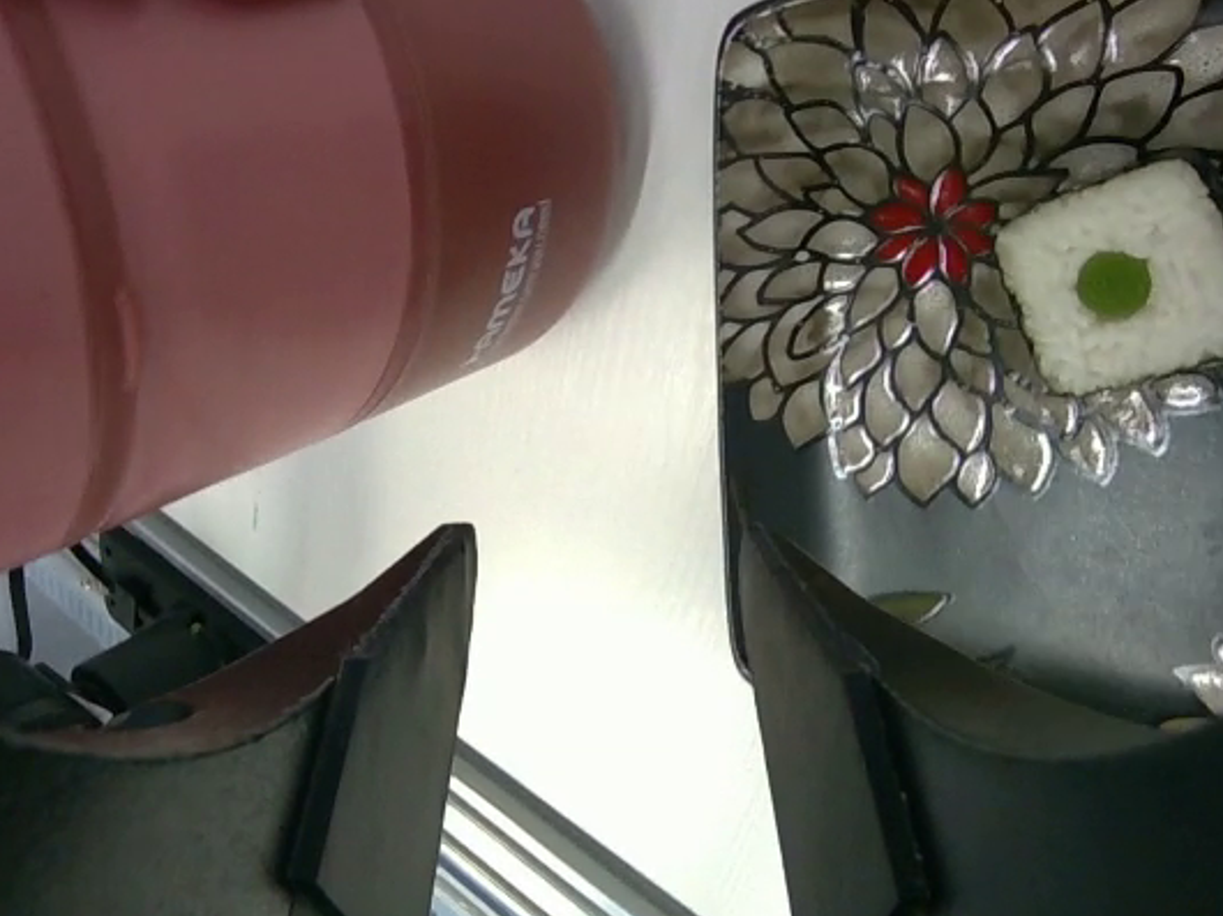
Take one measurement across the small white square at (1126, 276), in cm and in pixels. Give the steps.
Physical size: about 4.0 cm
Edge pixels: (1094, 187), (1162, 373)
Size in the image = sqrt((1162 - 1094)^2 + (373 - 187)^2) = 198 px
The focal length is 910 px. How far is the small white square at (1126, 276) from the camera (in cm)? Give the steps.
Distance from the camera = focal length * physical size / size in the image = 910 * 4.0 / 198 = 18.4 cm
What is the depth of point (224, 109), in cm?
14.7
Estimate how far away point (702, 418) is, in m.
0.278
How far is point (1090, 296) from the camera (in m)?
0.183
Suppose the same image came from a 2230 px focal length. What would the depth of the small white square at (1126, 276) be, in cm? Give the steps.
Distance from the camera = focal length * physical size / size in the image = 2230 * 4.0 / 198 = 45.1 cm
